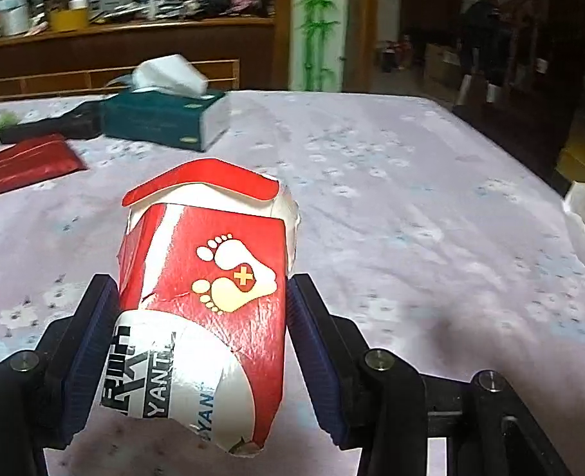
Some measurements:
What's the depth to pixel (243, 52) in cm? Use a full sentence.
Along the camera's viewing axis, pixel (243, 52) is 96.3 centimetres out.
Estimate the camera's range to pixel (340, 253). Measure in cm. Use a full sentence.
The range from the camera to pixel (340, 253) is 31.6 centimetres.
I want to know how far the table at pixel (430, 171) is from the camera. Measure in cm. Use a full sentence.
The estimated depth of the table at pixel (430, 171) from the camera is 45.1 centimetres.
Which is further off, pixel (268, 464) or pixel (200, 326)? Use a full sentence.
Between pixel (200, 326) and pixel (268, 464), the one that lies farther from the camera is pixel (268, 464).
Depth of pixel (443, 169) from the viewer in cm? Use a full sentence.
Measured from the camera, pixel (443, 169) is 46.0 centimetres away.
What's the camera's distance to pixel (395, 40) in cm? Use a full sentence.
Looking through the camera, pixel (395, 40) is about 431.9 centimetres away.
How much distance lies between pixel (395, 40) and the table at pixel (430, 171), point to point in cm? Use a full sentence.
Measured in 3D, the distance from pixel (395, 40) to the table at pixel (430, 171) is 463.1 centimetres.
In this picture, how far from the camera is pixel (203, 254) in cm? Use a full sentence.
By my estimate, pixel (203, 254) is 11.0 centimetres from the camera.
